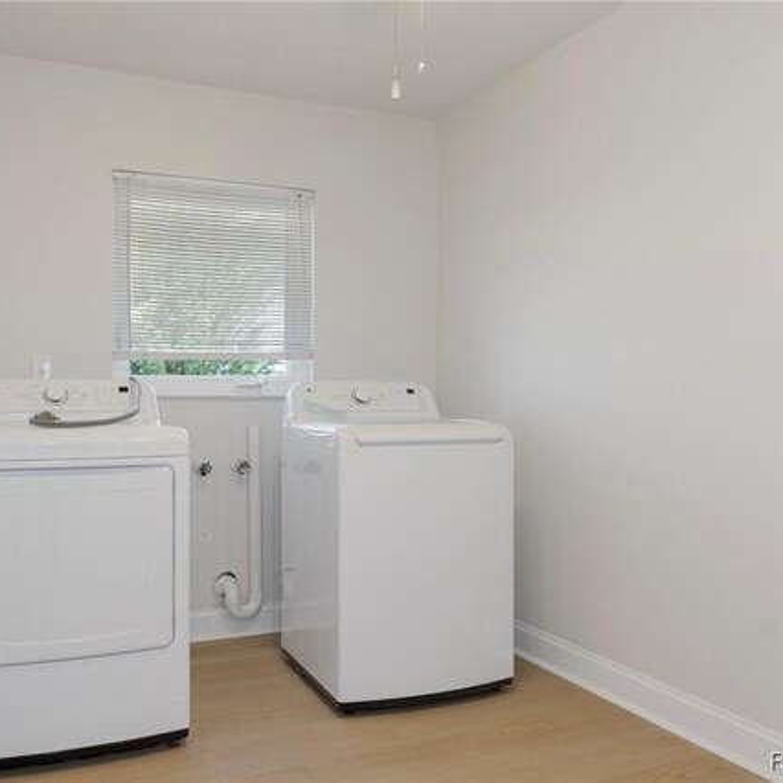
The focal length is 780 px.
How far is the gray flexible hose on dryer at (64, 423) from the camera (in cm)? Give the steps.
Opposite edges: (32, 425), (142, 384)
Physical size ~ 34.5 cm
Apparent size = sqrt((142 - 32)**2 + (425 - 384)**2) = 117 px
Depth = focal length * physical size / apparent size = 780 * 34.5 / 117 = 230.0 cm
